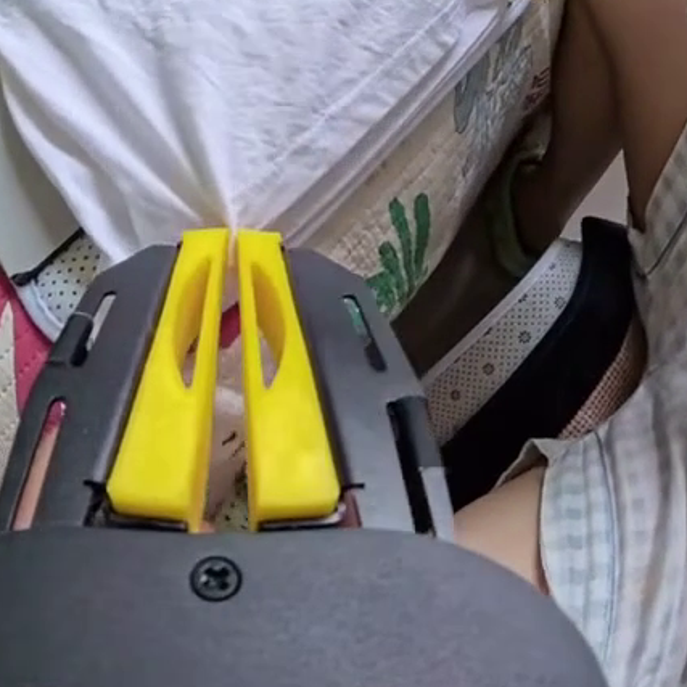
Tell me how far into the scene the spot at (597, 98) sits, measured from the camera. Depth: 431 millimetres.
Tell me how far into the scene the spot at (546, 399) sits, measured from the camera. Depth: 408 millimetres.
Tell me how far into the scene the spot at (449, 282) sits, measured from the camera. Depth: 777 millimetres.
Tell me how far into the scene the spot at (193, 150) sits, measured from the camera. Depth: 187 millimetres.
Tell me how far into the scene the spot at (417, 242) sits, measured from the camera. Depth: 320 millimetres.
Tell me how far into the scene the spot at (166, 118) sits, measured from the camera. Depth: 189 millimetres.
